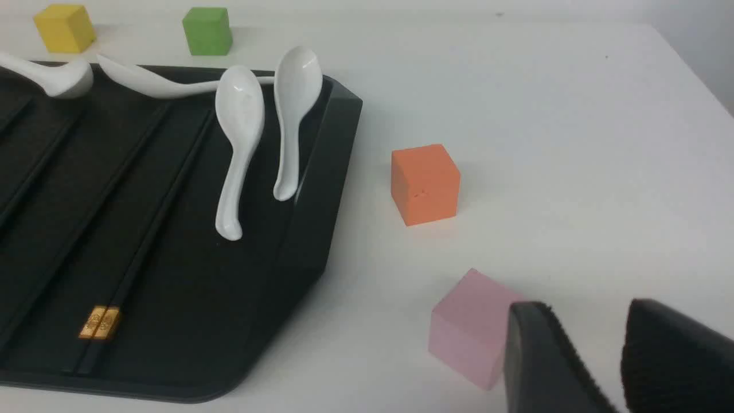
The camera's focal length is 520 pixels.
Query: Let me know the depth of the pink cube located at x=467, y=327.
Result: 231mm
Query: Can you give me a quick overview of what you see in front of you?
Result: I see a white tabletop with a black divided tray on the left that holds several white spoons and a small yellow-orange piece. Yellow, green, orange and pink blocks sit on the table outside the tray. The dark fingers of my gripper show at the bottom right.
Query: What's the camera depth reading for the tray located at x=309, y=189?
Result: 320mm
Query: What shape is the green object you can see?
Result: The green object is shaped like a cube.
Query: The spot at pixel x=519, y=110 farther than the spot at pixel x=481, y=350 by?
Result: 196mm
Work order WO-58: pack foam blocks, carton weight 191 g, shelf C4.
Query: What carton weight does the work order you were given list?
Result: The work order lists a carton weight of 191 g.
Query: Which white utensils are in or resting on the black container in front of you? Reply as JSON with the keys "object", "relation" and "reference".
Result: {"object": "white spoons", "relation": "in or resting on", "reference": "black container"}
